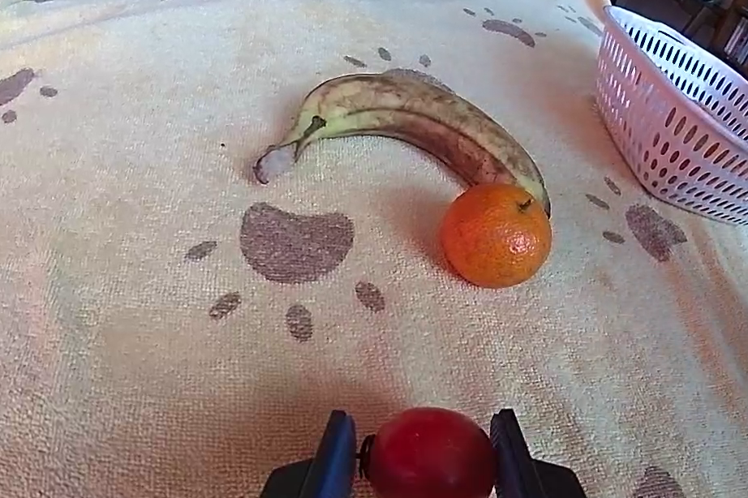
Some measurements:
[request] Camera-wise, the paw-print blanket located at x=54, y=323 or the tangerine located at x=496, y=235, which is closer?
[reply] Of the paw-print blanket located at x=54, y=323 and the tangerine located at x=496, y=235, the camera is closer to the paw-print blanket.
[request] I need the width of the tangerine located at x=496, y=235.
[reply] Width-wise, the tangerine located at x=496, y=235 comes in at 4.0 centimetres.
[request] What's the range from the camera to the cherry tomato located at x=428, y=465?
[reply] The cherry tomato located at x=428, y=465 lies at roughly 10.7 centimetres from the camera.
